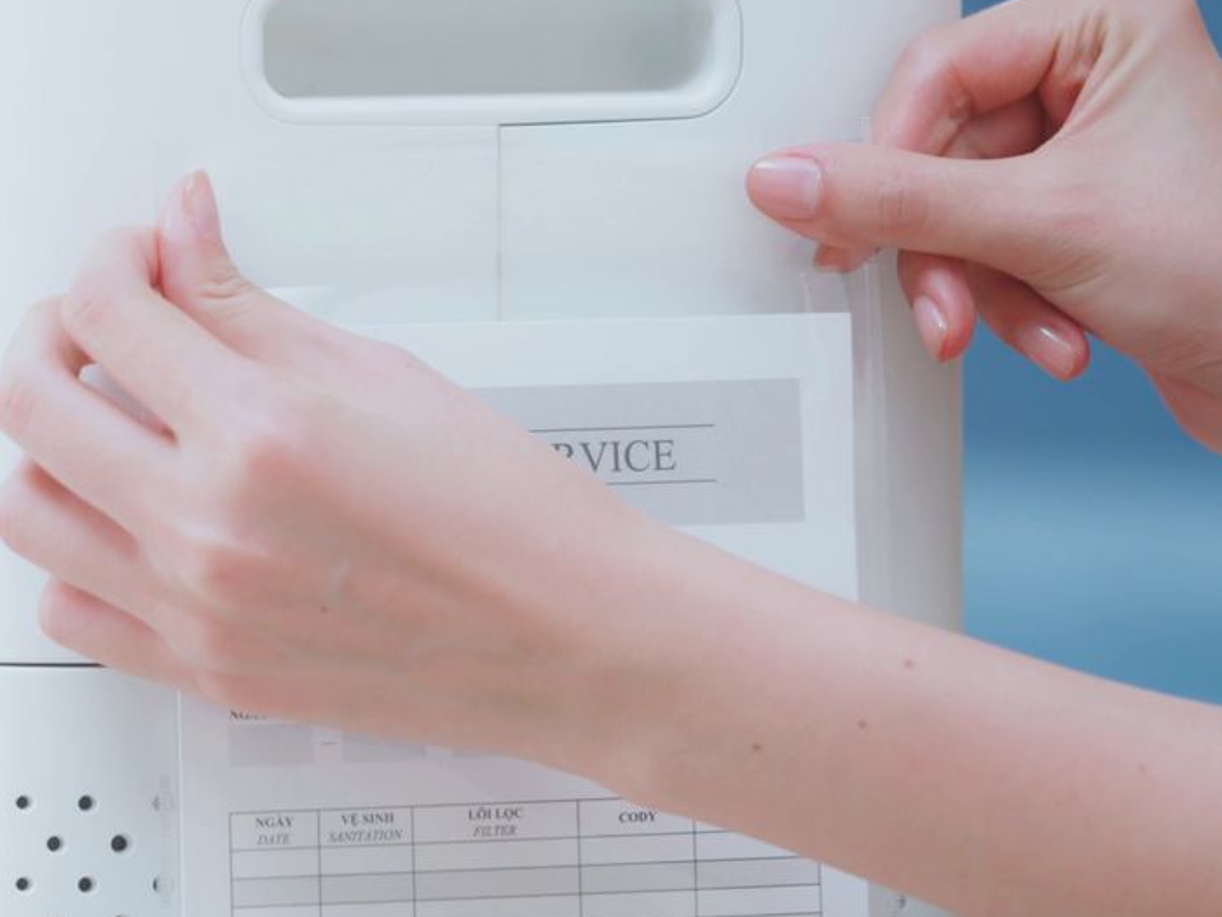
What's the z-distance of the white handle recess from the camera (cm)? -> Around 61 cm.
What is the distance between the camera and the service record card (cm)? -> The camera is 58 cm from the service record card.
How far do you reckon the service record card located at x=521, y=841 is from the white handle recess located at x=496, y=46 (cm)? -> It comes to 15 cm.
